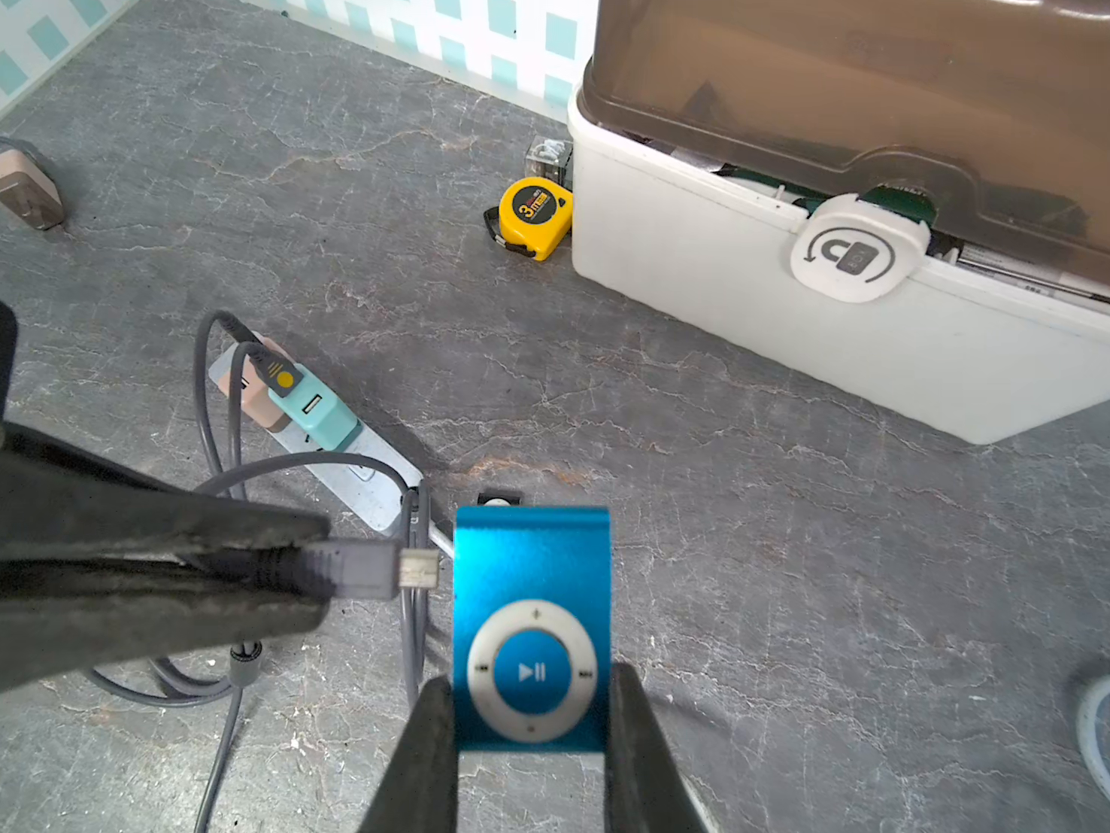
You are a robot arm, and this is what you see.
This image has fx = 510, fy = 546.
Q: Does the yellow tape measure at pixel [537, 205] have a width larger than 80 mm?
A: No.
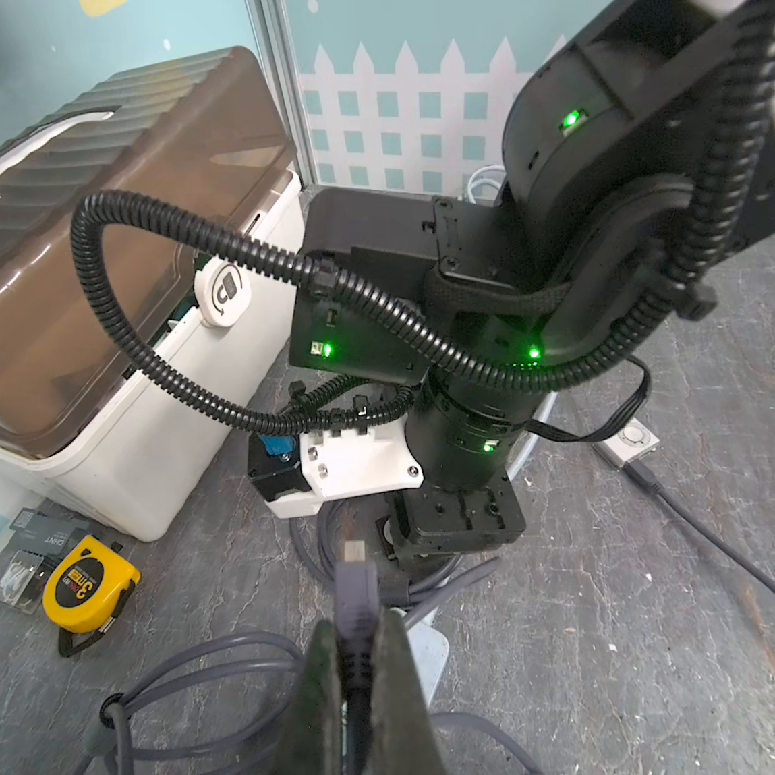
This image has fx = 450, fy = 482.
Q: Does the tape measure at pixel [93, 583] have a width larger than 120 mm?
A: No.
